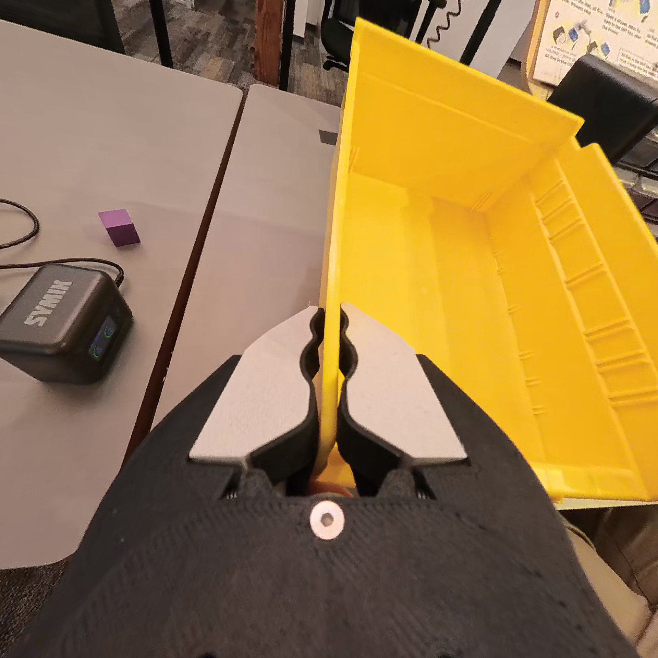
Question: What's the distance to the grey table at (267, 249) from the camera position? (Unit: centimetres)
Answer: ~33.4 centimetres

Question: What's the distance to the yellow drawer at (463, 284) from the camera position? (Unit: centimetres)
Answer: ~25.6 centimetres

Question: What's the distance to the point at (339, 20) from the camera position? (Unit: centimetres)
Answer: ~166.4 centimetres

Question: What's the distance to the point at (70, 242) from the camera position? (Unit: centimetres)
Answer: ~28.3 centimetres

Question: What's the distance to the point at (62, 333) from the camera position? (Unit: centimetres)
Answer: ~18.1 centimetres

